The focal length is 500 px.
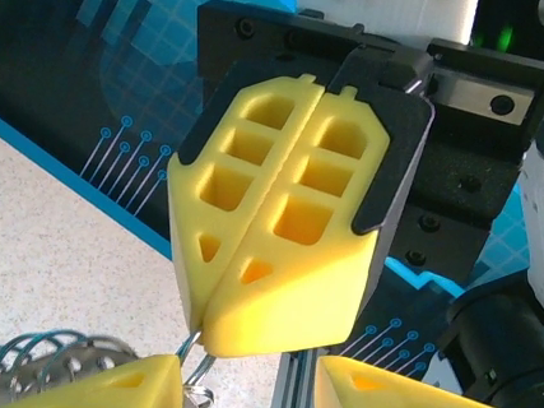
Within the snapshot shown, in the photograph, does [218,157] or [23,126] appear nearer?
[218,157]

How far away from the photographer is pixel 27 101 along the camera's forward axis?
2.478 feet

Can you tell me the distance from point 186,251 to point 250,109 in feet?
0.133

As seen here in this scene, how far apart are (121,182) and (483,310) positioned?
0.583m

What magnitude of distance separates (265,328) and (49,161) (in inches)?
30.41

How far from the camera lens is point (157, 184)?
2.569ft

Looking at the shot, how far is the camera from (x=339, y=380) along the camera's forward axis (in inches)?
3.12

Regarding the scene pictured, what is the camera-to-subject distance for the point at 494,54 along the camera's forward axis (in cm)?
13.7

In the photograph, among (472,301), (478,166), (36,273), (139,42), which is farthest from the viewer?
(139,42)

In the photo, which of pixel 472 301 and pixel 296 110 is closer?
pixel 296 110

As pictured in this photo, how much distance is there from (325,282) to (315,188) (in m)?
0.024

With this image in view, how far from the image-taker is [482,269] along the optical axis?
2.453 feet

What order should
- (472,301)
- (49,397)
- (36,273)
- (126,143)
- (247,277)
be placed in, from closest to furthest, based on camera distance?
(49,397) < (247,277) < (472,301) < (36,273) < (126,143)

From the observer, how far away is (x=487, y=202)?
14.7cm

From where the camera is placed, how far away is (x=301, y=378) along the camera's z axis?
0.789 metres

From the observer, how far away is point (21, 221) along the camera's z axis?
0.650m

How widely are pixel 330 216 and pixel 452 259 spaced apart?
0.070 m

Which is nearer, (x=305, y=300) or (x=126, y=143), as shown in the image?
(x=305, y=300)

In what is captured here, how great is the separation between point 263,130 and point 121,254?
653 millimetres

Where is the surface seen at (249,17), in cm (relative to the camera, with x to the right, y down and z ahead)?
(-0.7, -5.4, 14.3)

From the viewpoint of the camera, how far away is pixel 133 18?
0.669 metres

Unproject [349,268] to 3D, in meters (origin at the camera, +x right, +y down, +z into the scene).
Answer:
(0.016, 0.013, 0.101)

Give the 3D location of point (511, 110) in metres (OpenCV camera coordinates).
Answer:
(0.064, -0.025, 0.136)
